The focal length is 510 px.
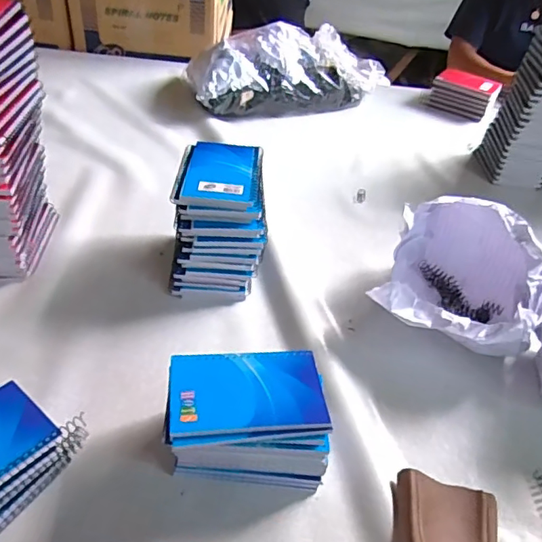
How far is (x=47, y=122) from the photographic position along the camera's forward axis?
960mm

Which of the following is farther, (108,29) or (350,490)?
(108,29)

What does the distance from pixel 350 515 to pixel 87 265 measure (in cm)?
44.0

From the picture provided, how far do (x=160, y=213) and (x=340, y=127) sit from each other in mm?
512

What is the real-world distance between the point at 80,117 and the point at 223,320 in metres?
0.608

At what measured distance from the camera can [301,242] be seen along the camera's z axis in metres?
0.719

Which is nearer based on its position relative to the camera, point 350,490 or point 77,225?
point 350,490

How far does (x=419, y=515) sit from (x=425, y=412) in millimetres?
137

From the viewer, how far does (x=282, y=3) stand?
246.4 cm

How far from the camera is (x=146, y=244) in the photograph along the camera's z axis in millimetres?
721

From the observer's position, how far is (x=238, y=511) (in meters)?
0.443

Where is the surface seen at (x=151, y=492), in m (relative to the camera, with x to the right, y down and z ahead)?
(-0.104, 0.193, 0.444)

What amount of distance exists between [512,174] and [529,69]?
18.0 cm

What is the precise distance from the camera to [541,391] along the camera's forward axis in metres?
0.560

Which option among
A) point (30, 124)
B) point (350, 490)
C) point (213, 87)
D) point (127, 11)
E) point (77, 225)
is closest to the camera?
point (350, 490)

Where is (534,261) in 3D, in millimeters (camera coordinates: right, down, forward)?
(300, -10, 580)

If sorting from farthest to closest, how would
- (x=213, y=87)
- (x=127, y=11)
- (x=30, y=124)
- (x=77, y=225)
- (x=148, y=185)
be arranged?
1. (x=127, y=11)
2. (x=213, y=87)
3. (x=148, y=185)
4. (x=77, y=225)
5. (x=30, y=124)

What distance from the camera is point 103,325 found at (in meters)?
0.585

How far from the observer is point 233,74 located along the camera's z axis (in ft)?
3.315

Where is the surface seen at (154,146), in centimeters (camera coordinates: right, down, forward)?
(-21.1, -22.7, 92.5)

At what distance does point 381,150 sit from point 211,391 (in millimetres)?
740

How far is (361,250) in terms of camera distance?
0.749m

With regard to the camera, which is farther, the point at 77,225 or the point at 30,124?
the point at 77,225
